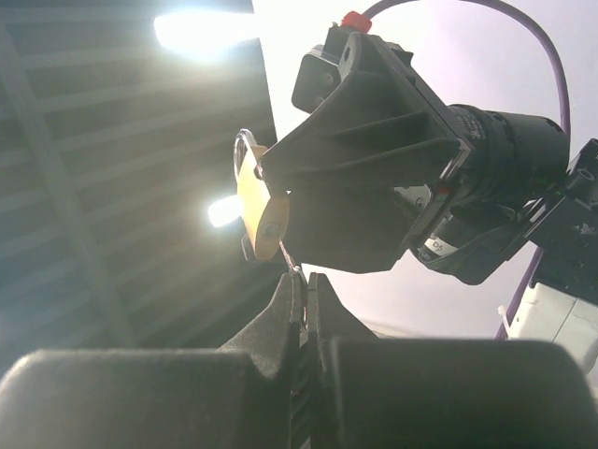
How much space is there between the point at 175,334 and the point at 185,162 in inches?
39.92

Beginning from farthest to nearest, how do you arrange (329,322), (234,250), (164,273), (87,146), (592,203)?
1. (234,250)
2. (164,273)
3. (87,146)
4. (592,203)
5. (329,322)

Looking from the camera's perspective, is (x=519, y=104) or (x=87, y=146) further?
(x=87, y=146)

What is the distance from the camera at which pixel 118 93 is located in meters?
2.005

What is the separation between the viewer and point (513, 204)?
256 mm

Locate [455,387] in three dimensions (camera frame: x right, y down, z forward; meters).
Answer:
(0.012, 0.013, 0.031)

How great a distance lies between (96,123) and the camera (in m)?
1.935

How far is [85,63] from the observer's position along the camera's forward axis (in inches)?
73.66

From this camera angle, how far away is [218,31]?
2.351 m

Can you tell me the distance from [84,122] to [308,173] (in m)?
2.054

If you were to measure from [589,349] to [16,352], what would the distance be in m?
2.115

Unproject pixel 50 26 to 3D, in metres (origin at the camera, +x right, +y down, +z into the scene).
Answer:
(-1.053, -0.840, 1.750)

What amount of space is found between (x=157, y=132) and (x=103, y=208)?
50.0cm

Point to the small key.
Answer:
(288, 259)

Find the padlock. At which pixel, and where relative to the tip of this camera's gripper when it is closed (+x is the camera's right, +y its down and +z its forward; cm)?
(264, 209), offset (-1.0, -2.5, 0.3)

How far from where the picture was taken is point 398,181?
16.5 centimetres

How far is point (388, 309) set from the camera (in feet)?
2.802

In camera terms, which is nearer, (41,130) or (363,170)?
(363,170)

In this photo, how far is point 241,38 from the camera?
98.66 inches
